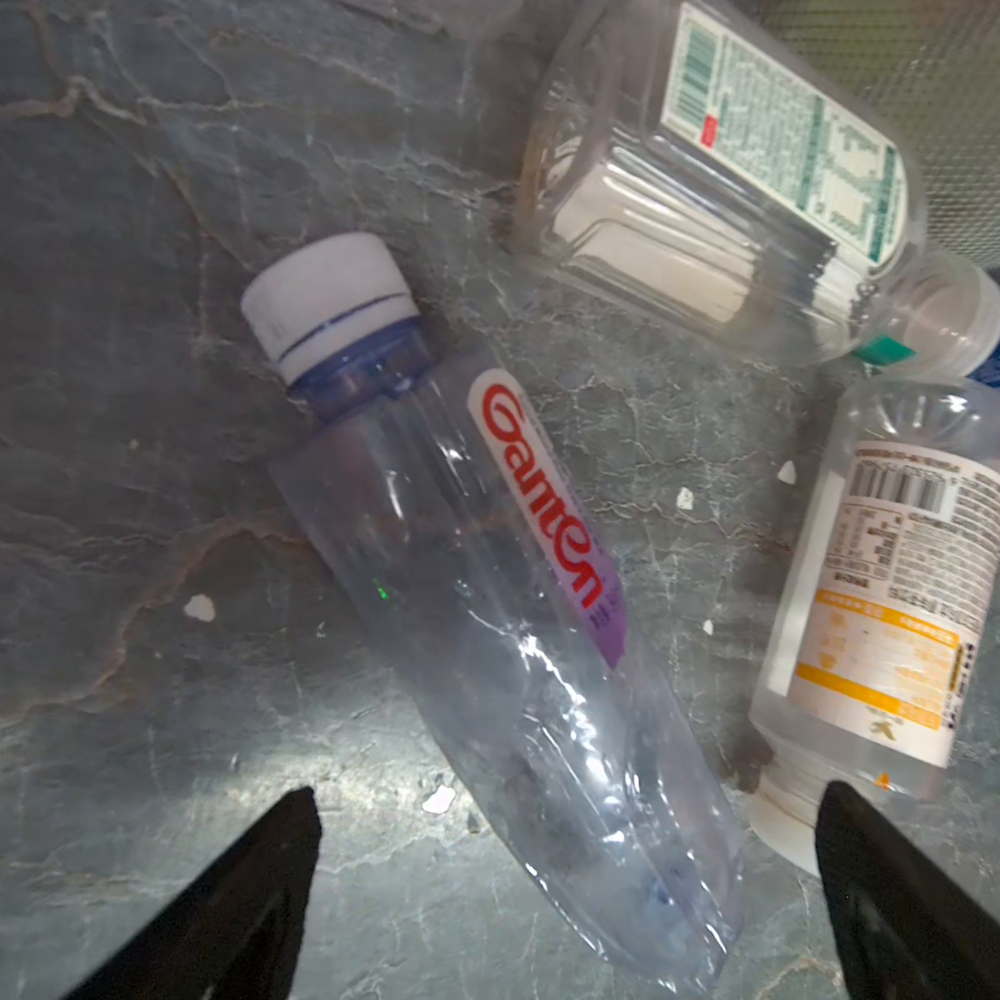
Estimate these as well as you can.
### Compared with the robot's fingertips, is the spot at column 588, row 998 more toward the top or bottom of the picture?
The spot at column 588, row 998 is closer to the bottom edge than the robot's fingertips.

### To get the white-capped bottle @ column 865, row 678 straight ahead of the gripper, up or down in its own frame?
For pointing at the white-capped bottle @ column 865, row 678, the required vertical shift in the tool frame is down.

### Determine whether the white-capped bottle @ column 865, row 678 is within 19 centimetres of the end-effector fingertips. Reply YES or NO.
YES

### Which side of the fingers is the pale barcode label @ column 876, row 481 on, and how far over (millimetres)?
100 millimetres to the right, more or less.

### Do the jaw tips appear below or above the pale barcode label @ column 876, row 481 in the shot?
The jaw tips appear below the pale barcode label @ column 876, row 481 in the shot.

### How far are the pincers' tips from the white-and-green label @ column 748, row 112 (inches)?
I'd put it at 5.5 inches.

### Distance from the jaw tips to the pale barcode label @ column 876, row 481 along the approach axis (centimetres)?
9.8 centimetres ahead.

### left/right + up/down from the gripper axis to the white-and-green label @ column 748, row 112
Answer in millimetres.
It's 42 millimetres to the right and 103 millimetres up.

